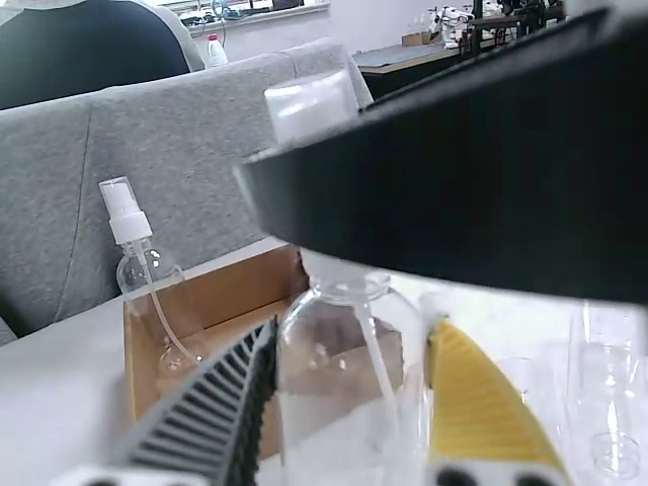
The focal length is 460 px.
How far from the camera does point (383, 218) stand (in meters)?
0.065

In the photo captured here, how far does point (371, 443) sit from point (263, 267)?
0.327m

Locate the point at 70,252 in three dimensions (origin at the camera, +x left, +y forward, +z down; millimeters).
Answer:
(269, 482, 10)

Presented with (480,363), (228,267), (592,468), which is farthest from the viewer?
(228,267)

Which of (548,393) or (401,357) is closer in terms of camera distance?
(401,357)

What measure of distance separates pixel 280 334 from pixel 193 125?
424mm

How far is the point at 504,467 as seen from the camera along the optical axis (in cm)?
7.4

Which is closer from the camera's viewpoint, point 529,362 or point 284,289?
point 529,362

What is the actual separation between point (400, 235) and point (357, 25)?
113.66 inches

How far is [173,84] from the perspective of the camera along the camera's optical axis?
477 millimetres

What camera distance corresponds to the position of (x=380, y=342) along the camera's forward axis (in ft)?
0.364

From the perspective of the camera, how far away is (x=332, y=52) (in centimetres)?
56.6

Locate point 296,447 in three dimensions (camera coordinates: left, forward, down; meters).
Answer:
(0.008, 0.123, 0.055)

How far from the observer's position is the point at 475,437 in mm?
83

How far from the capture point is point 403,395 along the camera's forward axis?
11.1 centimetres

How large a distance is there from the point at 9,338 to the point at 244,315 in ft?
0.900

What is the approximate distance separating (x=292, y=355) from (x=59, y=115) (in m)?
0.429

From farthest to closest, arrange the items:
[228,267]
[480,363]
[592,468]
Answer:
[228,267] > [592,468] > [480,363]

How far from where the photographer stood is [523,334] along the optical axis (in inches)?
12.75

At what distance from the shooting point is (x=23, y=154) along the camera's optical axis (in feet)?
1.422

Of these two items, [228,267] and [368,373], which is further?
[228,267]

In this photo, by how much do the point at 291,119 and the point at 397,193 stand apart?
0.035m

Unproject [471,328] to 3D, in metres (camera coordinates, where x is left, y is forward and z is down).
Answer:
(-0.108, 0.342, 0.064)
